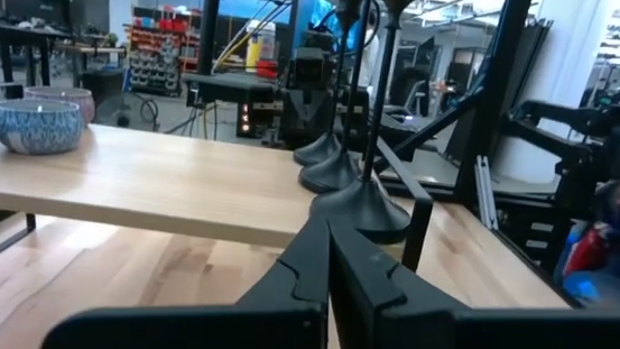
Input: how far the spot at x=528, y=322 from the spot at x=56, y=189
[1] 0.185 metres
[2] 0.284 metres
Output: 2
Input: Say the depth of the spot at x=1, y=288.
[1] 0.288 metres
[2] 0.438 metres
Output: 1
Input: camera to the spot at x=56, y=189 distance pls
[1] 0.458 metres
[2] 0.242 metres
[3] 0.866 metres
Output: 2
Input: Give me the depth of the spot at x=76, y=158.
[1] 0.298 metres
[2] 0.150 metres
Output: 1
